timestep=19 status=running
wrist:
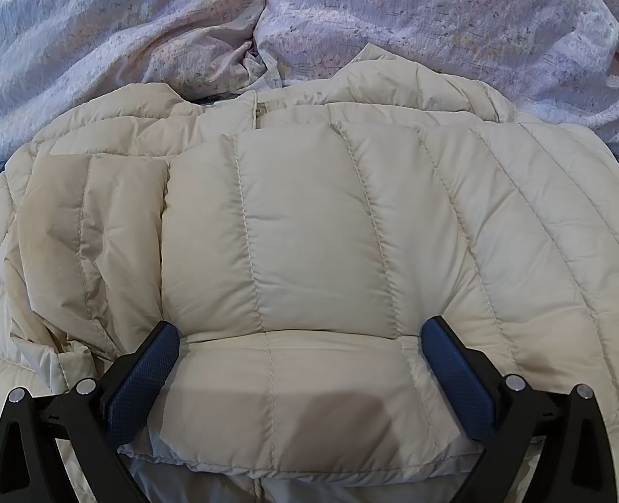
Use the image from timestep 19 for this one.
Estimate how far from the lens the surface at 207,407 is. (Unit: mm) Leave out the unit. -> 80
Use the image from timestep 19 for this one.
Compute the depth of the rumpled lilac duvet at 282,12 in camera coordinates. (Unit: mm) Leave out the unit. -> 192
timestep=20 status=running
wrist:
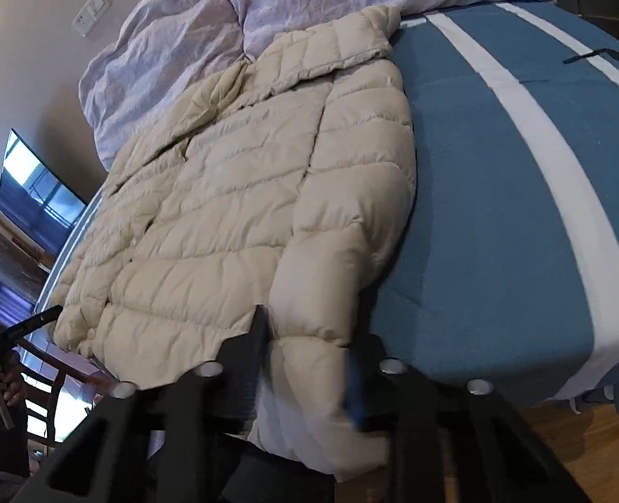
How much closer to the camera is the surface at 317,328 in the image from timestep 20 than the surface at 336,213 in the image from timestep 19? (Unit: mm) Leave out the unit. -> 23
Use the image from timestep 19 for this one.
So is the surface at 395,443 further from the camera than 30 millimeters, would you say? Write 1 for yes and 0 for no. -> 1
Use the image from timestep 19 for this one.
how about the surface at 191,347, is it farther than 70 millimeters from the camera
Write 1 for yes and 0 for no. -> 1
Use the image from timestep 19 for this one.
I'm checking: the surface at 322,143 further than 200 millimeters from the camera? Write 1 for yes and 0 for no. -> 0
